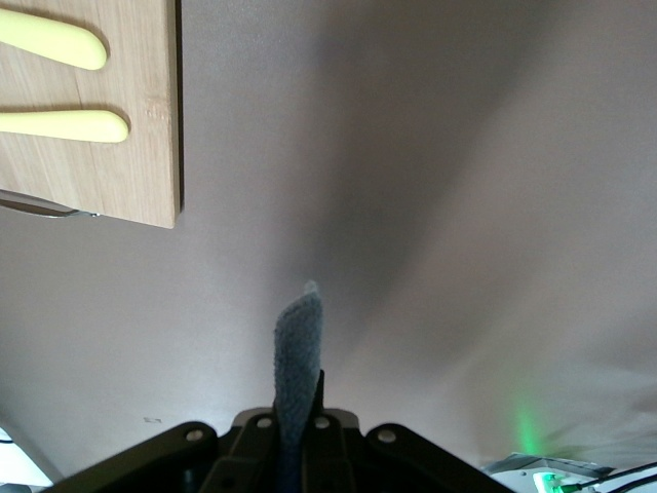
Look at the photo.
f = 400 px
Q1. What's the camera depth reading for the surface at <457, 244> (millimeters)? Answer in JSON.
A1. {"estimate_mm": 338}

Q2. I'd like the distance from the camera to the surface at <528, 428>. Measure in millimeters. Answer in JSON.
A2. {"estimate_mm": 613}

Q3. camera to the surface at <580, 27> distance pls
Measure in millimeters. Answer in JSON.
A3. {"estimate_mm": 217}

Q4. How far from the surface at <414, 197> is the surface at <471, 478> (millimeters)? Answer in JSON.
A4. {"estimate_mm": 232}

